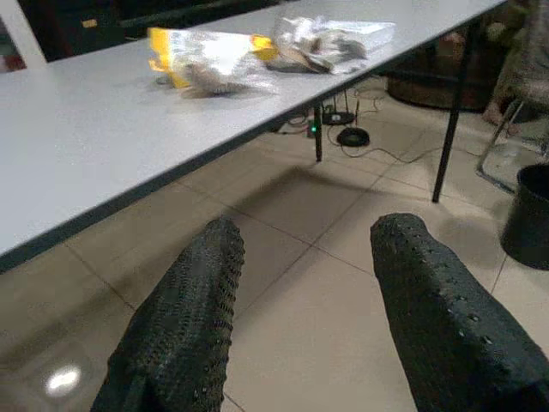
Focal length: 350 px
**What is the distance between the camera and the surface at column 523, row 245? Give it in mm.**
1066mm, roughly.

**What is the depth value of the surface at column 177, row 319? Give it in mm.**
I'd say 60mm.

**Compute the depth of the surface at column 252, row 115 in camera coordinates. Give it in mm.**
I'd say 424mm.

**Verify: the surface at column 225, row 57 has smaller depth from the camera than the surface at column 206, row 130. (Y/N)**
N.

